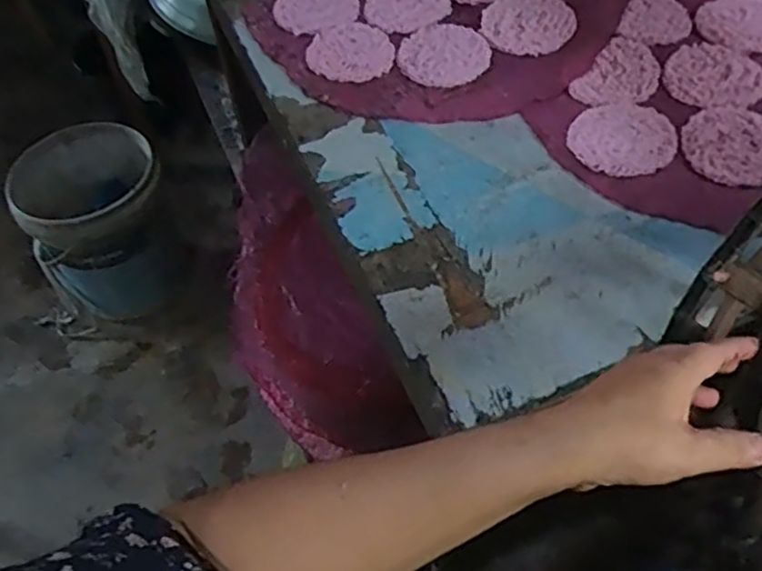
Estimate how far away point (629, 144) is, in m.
0.557
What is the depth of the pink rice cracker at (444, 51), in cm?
64.4
